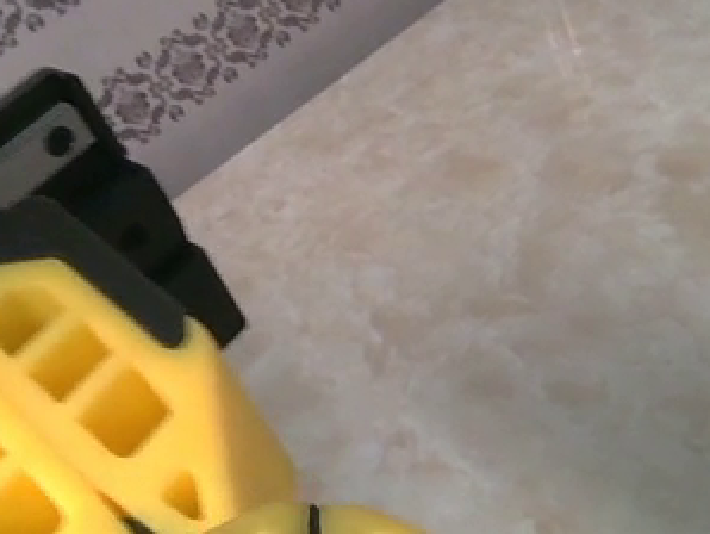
From the camera, how far is the surface at (568, 87), in meters?
Answer:
0.673
Which sits in front relative to the camera, the surface at (10, 432) or the surface at (596, 299)?
Answer:
surface at (10, 432)
please estimate depth for the surface at (148, 120)
Measure in meters.
Answer:
0.799
Work out which of the surface at (10, 225) and the surface at (422, 323) is closer to the camera.
Answer:
surface at (10, 225)
camera to the surface at (506, 15) distance pls
Measure in meters.
Answer:
0.788
If you measured straight from the surface at (148, 120) to the surface at (10, 432) with a ruler, what would you get, in meters?
Answer:
0.705
